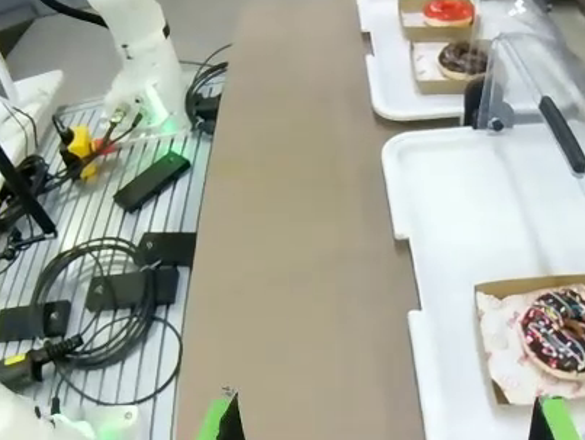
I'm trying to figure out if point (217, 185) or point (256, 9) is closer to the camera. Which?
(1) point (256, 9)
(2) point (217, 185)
2
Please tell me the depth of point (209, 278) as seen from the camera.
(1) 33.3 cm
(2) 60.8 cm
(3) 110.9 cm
2
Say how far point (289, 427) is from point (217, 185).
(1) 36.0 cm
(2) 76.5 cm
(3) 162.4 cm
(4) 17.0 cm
1
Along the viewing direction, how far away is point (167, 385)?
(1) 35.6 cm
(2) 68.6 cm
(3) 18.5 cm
2
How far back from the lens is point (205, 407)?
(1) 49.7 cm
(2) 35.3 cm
1
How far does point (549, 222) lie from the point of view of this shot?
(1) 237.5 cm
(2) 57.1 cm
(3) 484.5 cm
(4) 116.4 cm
2
